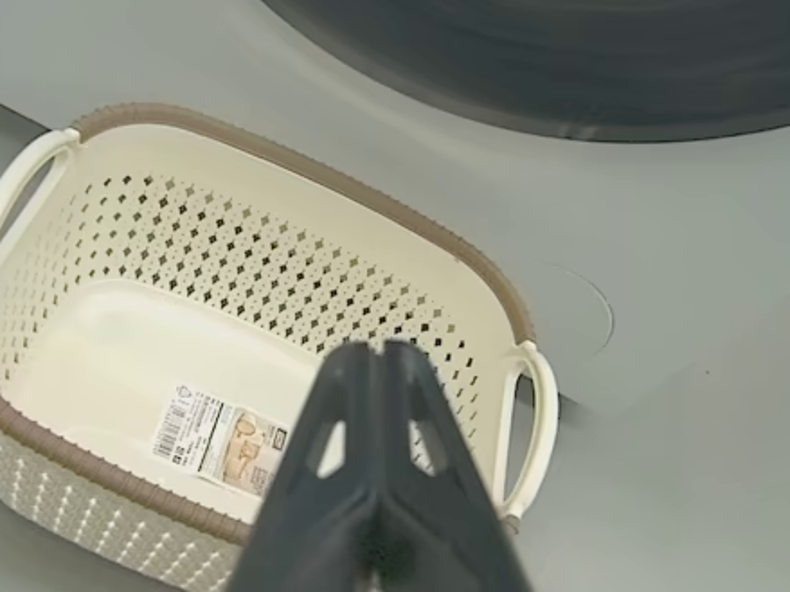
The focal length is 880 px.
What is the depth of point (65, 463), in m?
0.40
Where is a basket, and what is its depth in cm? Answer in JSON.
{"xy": [180, 258], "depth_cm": 57.8}
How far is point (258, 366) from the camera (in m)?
0.60
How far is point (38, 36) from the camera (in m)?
0.56
